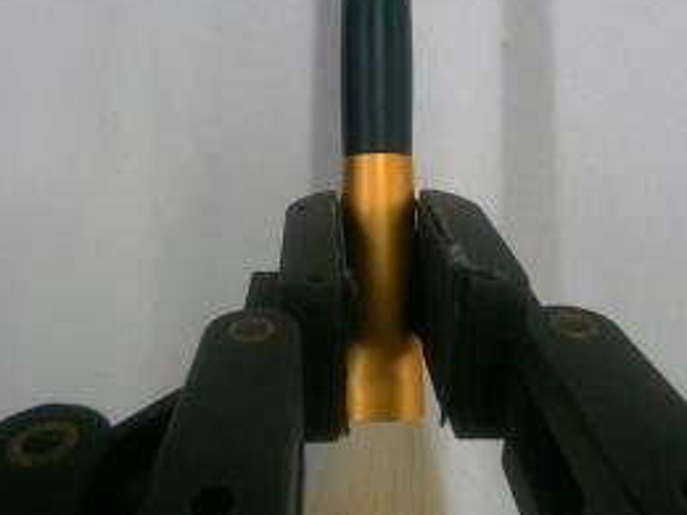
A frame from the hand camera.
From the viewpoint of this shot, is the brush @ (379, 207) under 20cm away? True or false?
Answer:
true
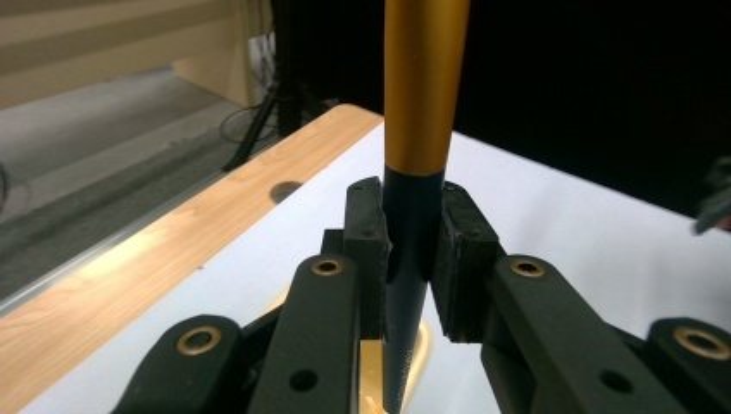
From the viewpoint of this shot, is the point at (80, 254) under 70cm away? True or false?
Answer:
false
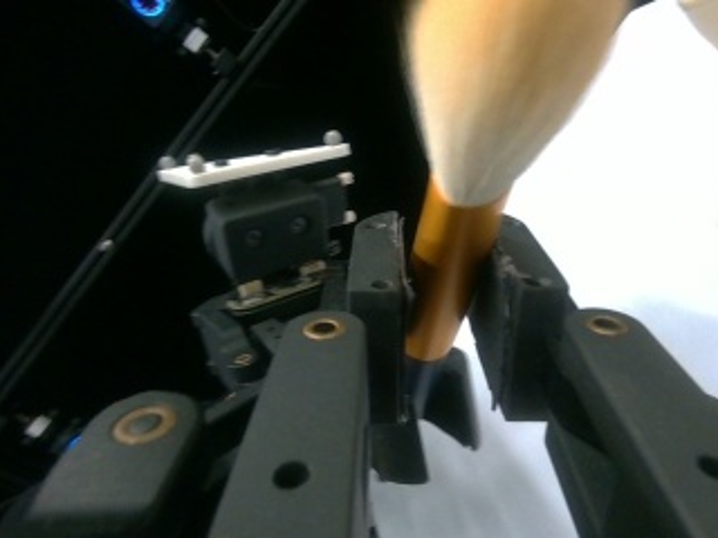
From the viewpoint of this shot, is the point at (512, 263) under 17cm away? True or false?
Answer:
true
